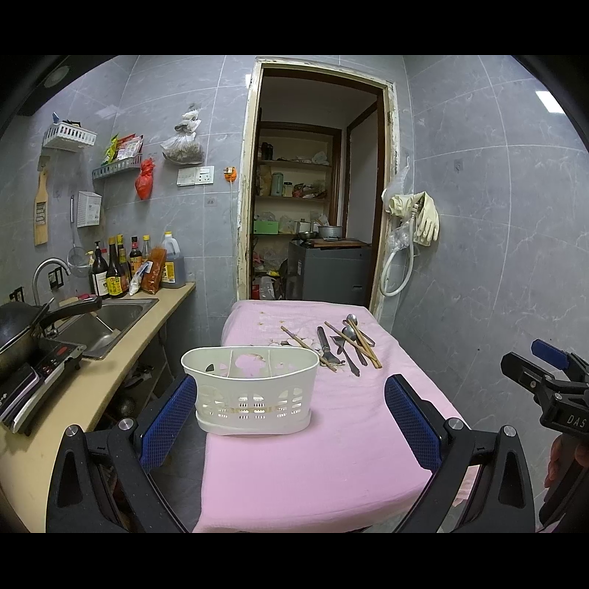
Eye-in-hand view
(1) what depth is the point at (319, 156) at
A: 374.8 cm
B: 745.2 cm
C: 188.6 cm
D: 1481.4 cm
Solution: C
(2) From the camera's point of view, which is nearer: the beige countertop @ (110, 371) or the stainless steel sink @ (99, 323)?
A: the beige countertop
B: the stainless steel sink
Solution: A
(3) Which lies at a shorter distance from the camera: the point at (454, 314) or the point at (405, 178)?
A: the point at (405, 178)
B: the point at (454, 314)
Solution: B
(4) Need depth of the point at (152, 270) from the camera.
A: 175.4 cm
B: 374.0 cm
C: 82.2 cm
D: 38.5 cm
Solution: C
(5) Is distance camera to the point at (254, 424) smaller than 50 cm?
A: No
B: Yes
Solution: B
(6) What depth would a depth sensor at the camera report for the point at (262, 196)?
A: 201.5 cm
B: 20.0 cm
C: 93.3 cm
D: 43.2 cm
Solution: A
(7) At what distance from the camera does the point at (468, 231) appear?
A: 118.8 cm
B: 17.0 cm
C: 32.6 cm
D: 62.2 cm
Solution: D
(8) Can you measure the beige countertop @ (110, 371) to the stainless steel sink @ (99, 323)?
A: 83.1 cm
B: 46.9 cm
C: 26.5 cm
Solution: B
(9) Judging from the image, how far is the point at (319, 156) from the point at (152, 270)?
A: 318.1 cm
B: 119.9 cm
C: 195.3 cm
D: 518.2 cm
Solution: C
